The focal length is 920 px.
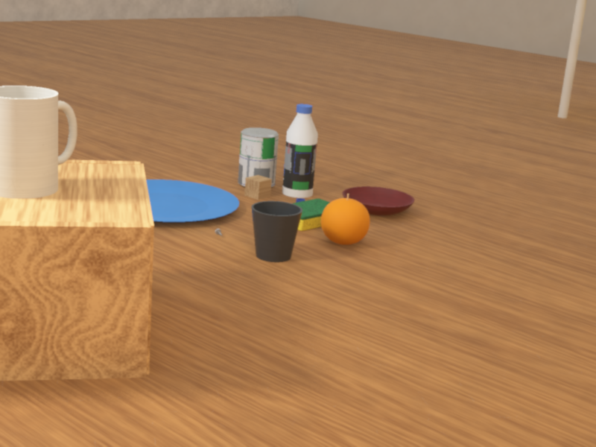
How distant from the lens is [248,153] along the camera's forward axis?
1787mm

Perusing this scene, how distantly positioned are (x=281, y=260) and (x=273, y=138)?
1.393 ft

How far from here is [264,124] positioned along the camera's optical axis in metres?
2.422

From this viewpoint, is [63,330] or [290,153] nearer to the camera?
[63,330]

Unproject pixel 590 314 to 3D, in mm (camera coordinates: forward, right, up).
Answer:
(1319, 418, -130)

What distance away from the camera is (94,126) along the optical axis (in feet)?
7.340

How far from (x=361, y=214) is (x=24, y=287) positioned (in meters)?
0.661

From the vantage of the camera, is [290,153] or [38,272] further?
[290,153]

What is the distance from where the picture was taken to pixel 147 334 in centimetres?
101.8

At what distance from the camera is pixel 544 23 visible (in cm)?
454.3

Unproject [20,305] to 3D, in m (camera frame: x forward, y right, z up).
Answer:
(0.979, -0.294, -0.087)

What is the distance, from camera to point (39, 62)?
309.5 centimetres

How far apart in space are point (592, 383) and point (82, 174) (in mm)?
676

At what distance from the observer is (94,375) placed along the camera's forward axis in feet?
3.348

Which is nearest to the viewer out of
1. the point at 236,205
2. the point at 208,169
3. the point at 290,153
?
the point at 236,205

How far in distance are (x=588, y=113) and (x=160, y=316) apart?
2164 millimetres

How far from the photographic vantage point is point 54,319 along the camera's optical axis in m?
0.991
